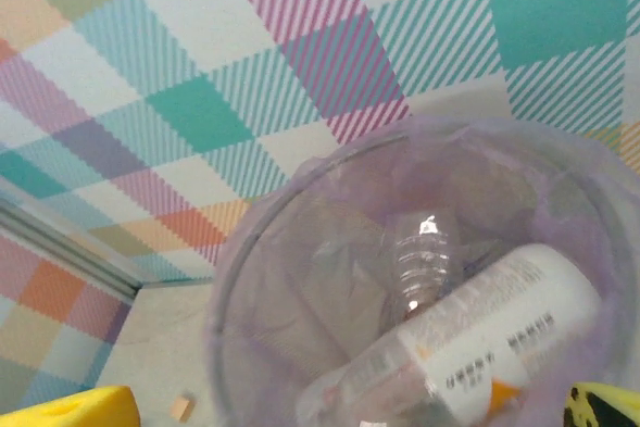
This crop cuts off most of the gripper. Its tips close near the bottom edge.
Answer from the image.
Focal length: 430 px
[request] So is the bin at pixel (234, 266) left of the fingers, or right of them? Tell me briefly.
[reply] Easy: left.
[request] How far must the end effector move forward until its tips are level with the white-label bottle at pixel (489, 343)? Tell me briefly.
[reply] The white-label bottle at pixel (489, 343): 108 mm.
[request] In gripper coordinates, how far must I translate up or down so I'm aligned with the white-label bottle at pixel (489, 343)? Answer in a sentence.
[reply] Move the gripper 71 mm down.
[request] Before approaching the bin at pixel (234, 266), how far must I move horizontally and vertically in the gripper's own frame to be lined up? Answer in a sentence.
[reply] It's 86 mm to the left and 86 mm down in the gripper's frame.
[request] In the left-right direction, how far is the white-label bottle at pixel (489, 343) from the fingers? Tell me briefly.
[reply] Close to 74 mm to the right.
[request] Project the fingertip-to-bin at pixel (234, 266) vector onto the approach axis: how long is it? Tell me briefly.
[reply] About 219 mm, forward only.
